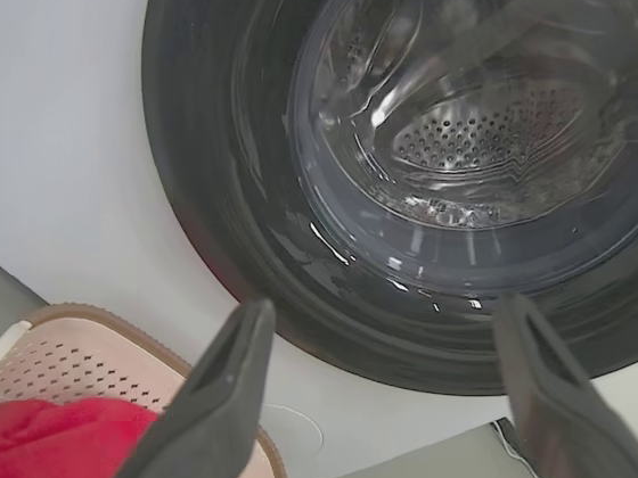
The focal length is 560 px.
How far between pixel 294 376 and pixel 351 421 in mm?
91

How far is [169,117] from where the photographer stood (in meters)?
0.406

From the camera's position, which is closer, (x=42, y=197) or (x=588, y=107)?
(x=588, y=107)

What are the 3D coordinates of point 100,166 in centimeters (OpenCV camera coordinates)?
(-17.8, -6.0, 47.9)

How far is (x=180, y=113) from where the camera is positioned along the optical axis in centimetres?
40.3

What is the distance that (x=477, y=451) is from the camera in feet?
4.263

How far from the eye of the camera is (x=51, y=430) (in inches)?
18.74

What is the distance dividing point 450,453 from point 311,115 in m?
0.992

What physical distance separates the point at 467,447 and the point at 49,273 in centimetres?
103.8

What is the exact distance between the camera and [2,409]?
0.487 meters

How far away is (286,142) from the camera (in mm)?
434

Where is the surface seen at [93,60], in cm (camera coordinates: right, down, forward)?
(-16.5, -13.2, 42.6)

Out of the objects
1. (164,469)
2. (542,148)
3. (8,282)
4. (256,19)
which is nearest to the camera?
(164,469)

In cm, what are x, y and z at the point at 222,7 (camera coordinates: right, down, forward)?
(-6.1, -14.9, 36.1)

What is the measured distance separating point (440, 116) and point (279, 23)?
6.06 inches

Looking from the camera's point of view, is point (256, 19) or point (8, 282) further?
point (8, 282)

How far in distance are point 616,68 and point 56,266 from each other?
1.712 ft

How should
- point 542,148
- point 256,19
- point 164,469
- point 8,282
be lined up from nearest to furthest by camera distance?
point 164,469, point 256,19, point 542,148, point 8,282

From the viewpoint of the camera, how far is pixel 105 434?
500 millimetres

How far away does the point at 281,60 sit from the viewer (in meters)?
0.397

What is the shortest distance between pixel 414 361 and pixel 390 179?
0.552 feet

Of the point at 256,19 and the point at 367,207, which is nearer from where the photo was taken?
the point at 256,19

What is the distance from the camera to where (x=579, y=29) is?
0.380m
